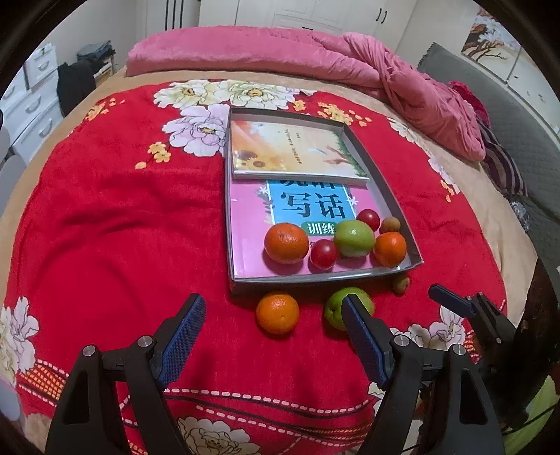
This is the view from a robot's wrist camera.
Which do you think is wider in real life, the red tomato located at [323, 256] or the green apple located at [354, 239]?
the green apple

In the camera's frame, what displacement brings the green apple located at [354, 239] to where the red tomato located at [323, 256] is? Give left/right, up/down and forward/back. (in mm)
left 34 mm, down 17 mm, back 6 mm

